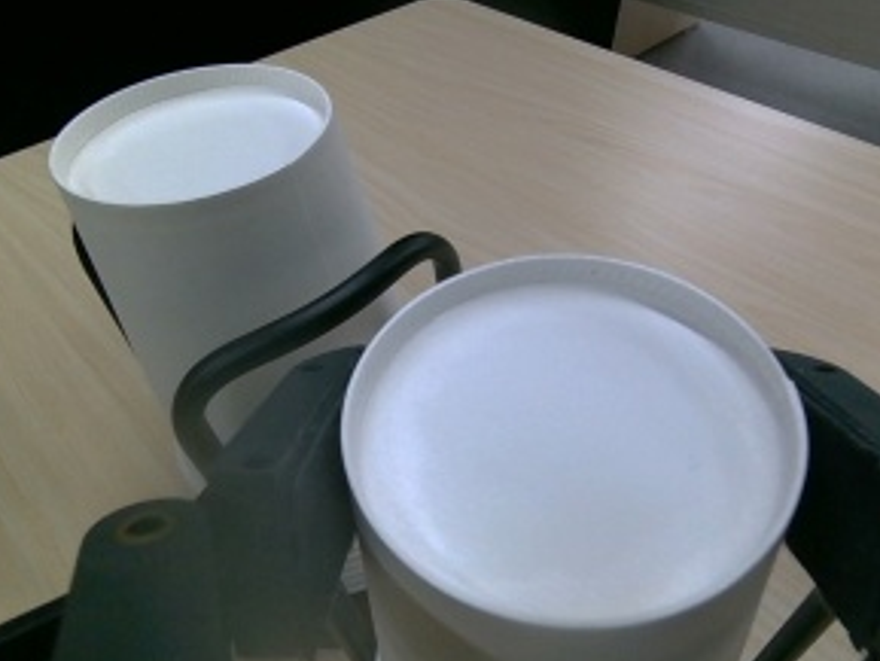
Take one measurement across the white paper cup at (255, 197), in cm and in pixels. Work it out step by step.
Physical size ≈ 5.3 cm
Edges: (99, 271), (347, 155)
Apparent size = √((347 − 99)² + (271 − 155)²) = 274 px
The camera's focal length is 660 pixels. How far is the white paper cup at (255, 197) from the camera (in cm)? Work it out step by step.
Distance = focal length × physical size ÷ apparent size = 660 × 5.3 ÷ 274 = 12.8 cm
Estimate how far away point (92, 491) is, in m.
0.247
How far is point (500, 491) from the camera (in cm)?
7.5
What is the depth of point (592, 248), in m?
0.337
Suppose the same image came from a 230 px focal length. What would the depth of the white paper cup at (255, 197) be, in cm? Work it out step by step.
Distance = focal length × physical size ÷ apparent size = 230 × 5.3 ÷ 274 = 4.4 cm
